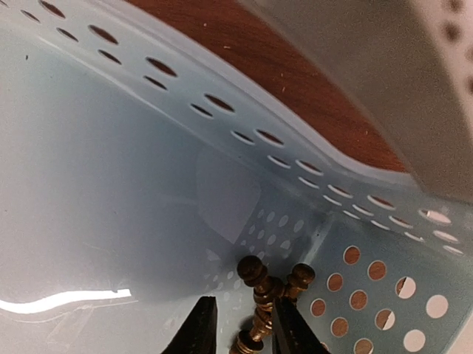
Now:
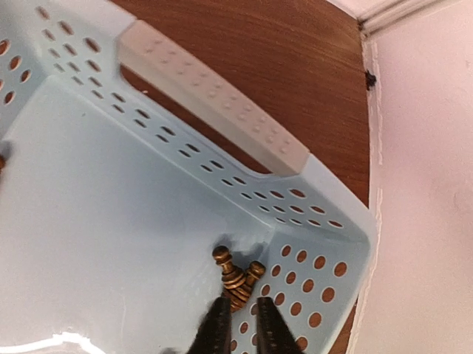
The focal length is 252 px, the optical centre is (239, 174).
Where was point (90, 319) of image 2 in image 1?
[77, 328]
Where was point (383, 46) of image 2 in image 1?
out of view
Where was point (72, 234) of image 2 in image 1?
[35, 215]
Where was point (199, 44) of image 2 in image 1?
out of view
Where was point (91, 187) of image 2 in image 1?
[58, 137]
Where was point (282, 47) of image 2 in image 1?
out of view
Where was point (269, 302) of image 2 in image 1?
on the gripper
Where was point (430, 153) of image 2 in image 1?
out of view
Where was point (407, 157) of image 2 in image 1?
out of view
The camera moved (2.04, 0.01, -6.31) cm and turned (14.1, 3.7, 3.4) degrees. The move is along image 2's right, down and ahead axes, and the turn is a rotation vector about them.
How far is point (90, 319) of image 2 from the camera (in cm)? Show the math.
Match in image 1: (77, 328)
Lens distortion: too large to triangulate
Depth by eye ~ 12.1 cm
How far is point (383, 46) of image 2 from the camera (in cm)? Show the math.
Match in image 1: out of view, so can't triangulate
Depth by eye ~ 28.9 cm
